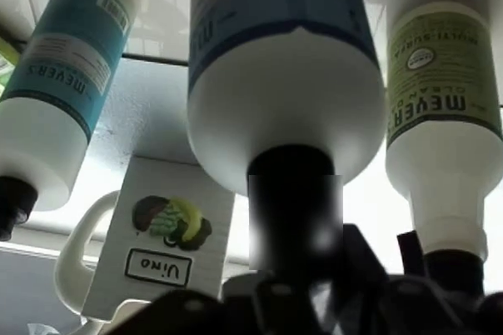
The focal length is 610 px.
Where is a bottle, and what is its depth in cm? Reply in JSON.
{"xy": [26, 160], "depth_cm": 34.8}
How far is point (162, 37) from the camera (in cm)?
47.7
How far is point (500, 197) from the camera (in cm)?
56.5
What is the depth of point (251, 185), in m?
0.175
